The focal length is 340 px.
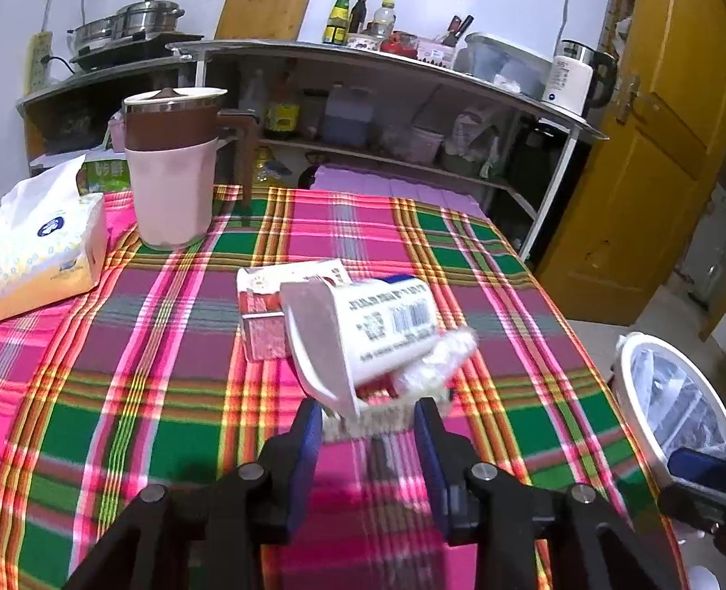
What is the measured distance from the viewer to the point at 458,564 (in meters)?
0.12

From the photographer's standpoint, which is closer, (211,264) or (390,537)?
(390,537)

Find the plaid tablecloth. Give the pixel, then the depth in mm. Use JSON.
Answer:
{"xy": [101, 403], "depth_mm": 143}

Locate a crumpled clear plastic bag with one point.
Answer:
(441, 359)

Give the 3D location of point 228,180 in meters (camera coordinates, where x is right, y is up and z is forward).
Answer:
(-0.496, 0.429, 1.133)

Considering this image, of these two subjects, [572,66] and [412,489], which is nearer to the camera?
[412,489]

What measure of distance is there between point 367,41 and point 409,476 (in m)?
1.03

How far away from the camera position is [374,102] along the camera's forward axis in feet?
3.19

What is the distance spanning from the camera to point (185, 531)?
0.06 metres

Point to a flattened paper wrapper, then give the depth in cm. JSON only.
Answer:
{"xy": [375, 419], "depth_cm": 16.0}

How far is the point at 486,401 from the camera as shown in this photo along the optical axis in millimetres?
200

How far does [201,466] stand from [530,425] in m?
0.20

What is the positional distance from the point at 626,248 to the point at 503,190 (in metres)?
0.55

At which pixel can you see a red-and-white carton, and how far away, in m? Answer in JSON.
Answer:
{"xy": [271, 315], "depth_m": 0.180}

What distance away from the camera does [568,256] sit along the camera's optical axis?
3.324 ft

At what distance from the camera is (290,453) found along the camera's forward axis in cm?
8.3

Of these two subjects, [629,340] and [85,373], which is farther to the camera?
[629,340]

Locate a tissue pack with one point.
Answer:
(41, 255)

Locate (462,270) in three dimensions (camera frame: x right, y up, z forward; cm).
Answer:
(9.8, 2.5, 32.2)

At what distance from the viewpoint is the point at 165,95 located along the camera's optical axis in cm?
20.1

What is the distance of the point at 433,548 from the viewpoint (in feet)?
0.40

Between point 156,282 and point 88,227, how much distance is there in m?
0.07

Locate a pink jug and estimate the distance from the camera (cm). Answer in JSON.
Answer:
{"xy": [173, 183], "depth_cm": 22.7}
